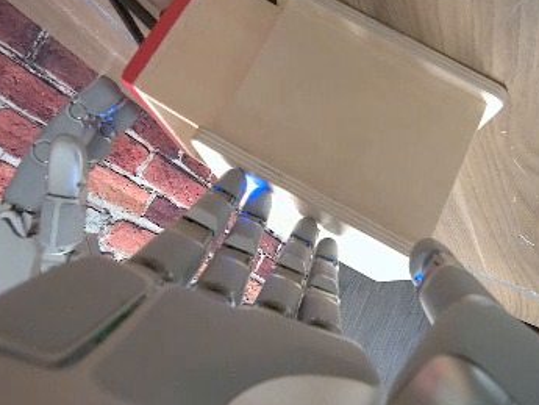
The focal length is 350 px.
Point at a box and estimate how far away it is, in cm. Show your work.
Pixel: (335, 94)
Opposite edges: (164, 14), (455, 182)
Apparent span = √((455 − 164)² + (182 − 14)²) = 336 px
True span ≈ 19.6 cm
Distance = focal length × true span ÷ apparent span = 350 × 19.6 ÷ 336 = 20.4 cm
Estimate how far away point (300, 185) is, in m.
0.183
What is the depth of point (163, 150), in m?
0.732
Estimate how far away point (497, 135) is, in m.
0.250
